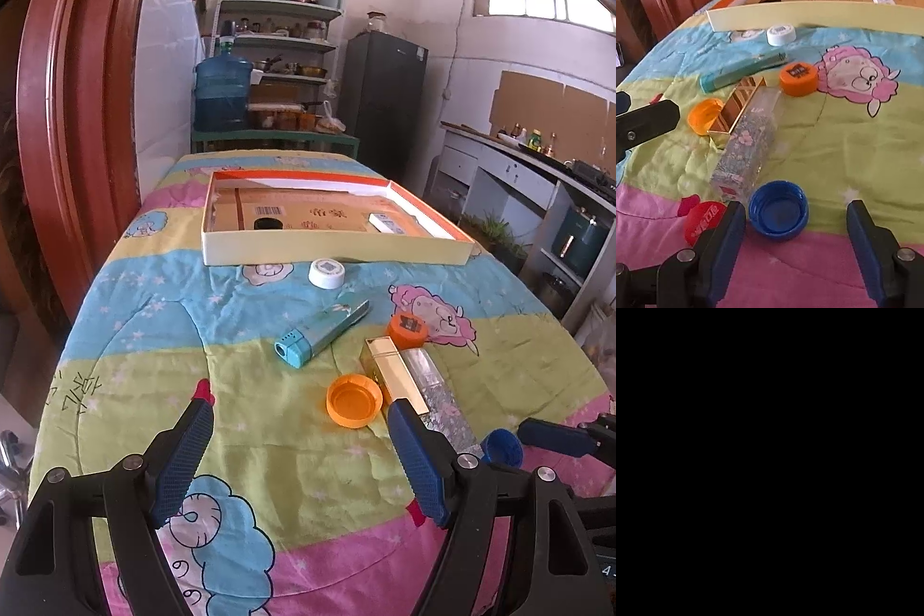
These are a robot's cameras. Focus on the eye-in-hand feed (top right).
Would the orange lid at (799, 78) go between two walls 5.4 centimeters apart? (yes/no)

Yes

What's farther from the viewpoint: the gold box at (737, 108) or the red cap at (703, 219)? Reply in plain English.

The gold box is the more distant one.

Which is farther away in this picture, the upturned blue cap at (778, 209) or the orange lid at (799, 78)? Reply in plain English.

The orange lid is further away.

